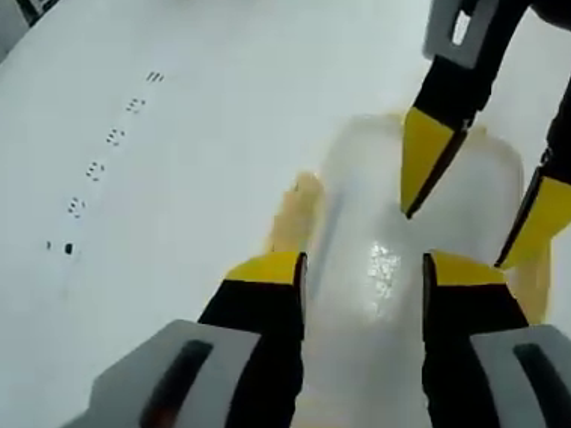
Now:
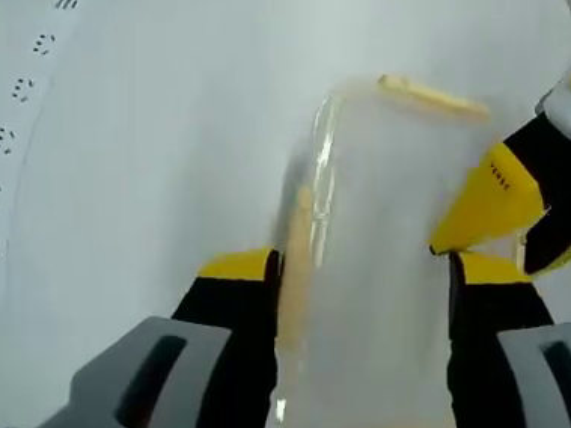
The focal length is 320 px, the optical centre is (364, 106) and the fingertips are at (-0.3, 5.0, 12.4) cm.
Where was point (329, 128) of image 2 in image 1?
[340, 153]
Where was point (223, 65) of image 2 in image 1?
[276, 117]
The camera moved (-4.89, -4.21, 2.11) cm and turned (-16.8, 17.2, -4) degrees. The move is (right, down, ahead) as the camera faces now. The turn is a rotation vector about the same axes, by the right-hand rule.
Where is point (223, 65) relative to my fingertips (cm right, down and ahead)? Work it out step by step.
Same point in image 1: (276, 117)
Lens distortion: too large to triangulate
Depth ≈ 20.0 cm
Right of the camera ≈ -9.5 cm
Down from the camera ≈ -2.8 cm
From the fingertips = (right, down, depth) − fingertips = (-9.5, -2.8, 20.0) − (-0.3, 5.0, 12.4) = (-9.2, -7.8, 7.6) cm
Between the fingers? no
